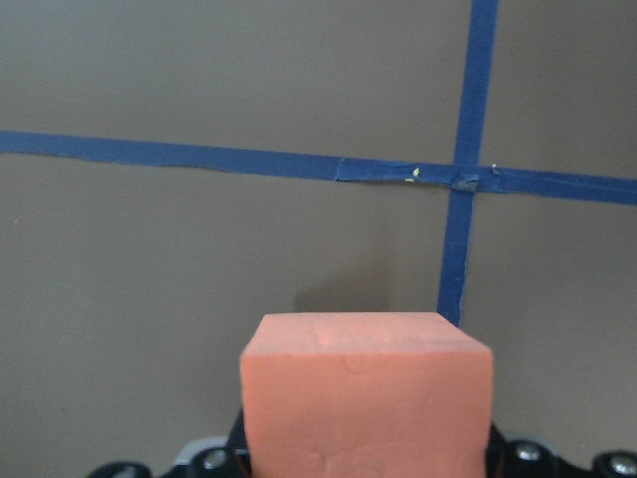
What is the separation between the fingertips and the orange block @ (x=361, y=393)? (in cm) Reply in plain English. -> The separation between the fingertips and the orange block @ (x=361, y=393) measures 4.2 centimeters.
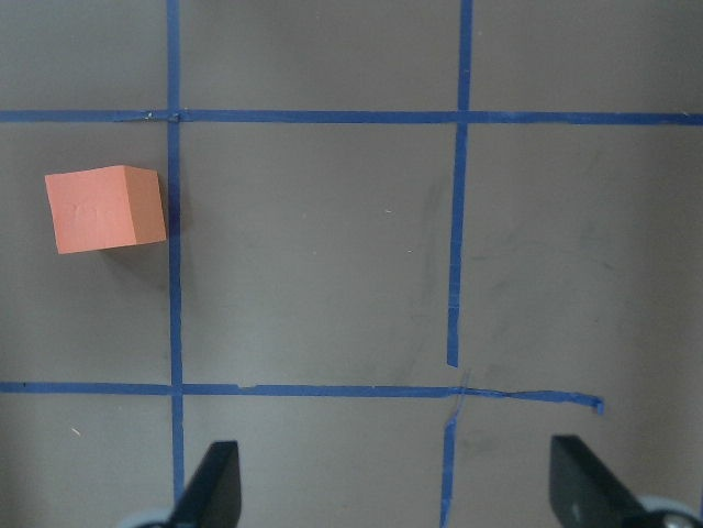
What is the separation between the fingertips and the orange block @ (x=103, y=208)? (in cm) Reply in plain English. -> The separation between the fingertips and the orange block @ (x=103, y=208) measures 30.8 centimeters.
